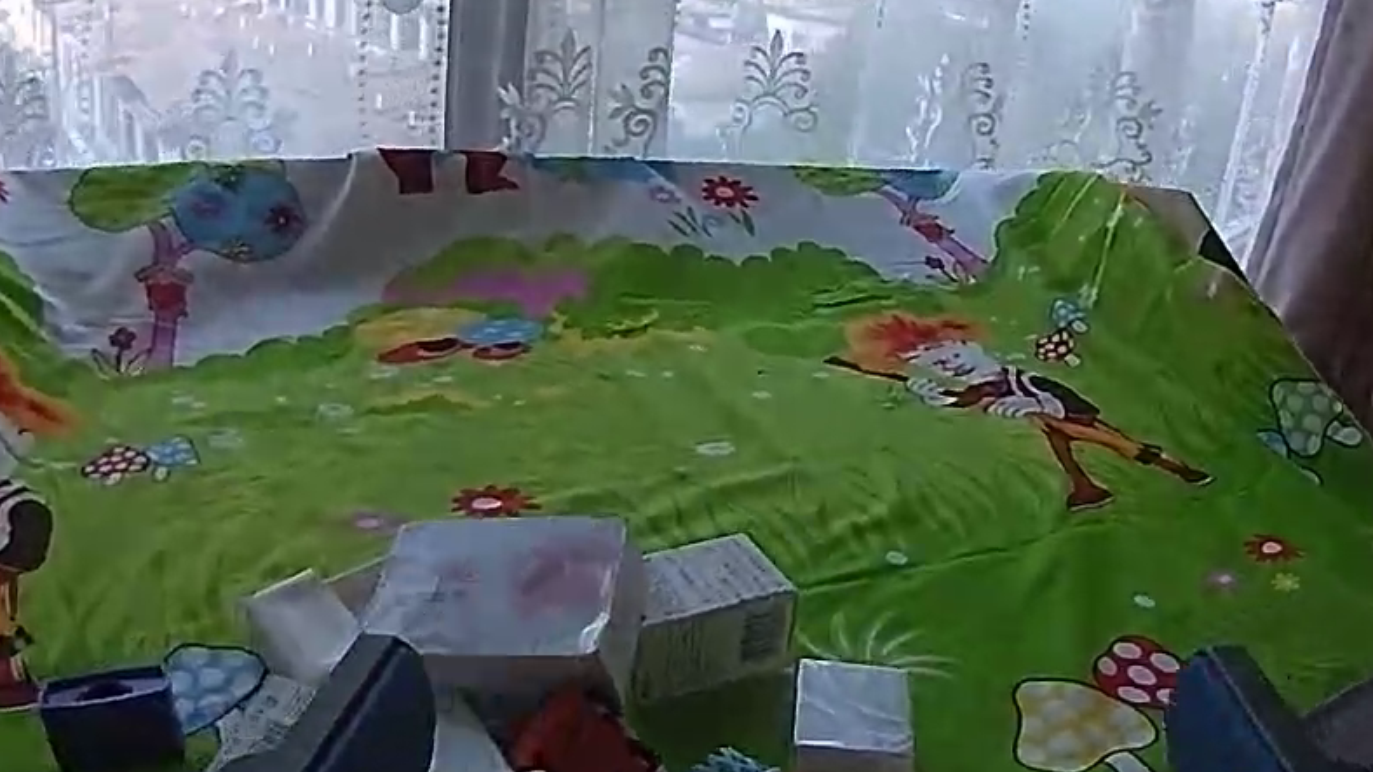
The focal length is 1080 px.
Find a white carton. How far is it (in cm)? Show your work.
Location: (722, 609)
Opposite edges: (691, 543), (722, 679)
Size in the image = √((722 - 691)² + (679 - 543)²) = 139 px
Actual size ≈ 5.3 cm
Distance from the camera = focal length · actual size / size in the image = 1080 · 5.3 / 139 = 41.2 cm
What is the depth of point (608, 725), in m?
0.316
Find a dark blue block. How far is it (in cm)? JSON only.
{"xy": [112, 718], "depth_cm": 28.9}
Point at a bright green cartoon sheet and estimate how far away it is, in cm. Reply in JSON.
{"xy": [1032, 452], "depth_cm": 60.4}
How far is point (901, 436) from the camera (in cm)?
60.6
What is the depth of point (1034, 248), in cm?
81.3
